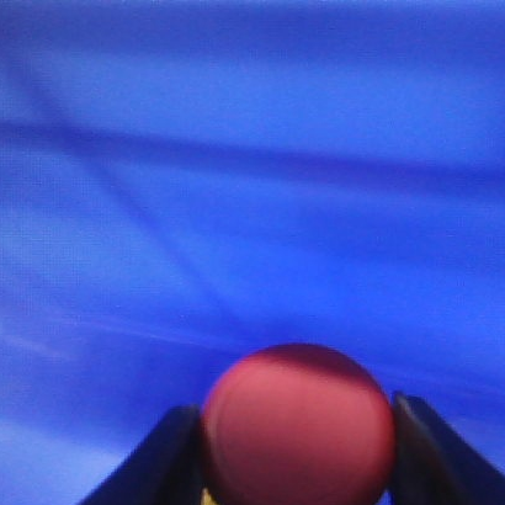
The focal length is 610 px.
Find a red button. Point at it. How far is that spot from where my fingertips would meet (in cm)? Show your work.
Where the fingertips would meet: pixel (300, 448), depth ~ 11.7 cm
Red button: pixel (297, 419), depth ~ 10.9 cm
Ahead = object depth - fingertip depth = 10.9 - 11.7 = -0.8 cm
Right of the fingertips ~ -0.1 cm
Down from the fingertips ~ -0.7 cm
Distance = sqrt(ahead**2 + right**2 + down**2) = sqrt((-0.8)**2 + (-0.1)**2 + (-0.7)**2) = 1.1 cm
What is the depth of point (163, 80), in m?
0.083
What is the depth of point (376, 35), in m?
0.067
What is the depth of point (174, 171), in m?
0.105
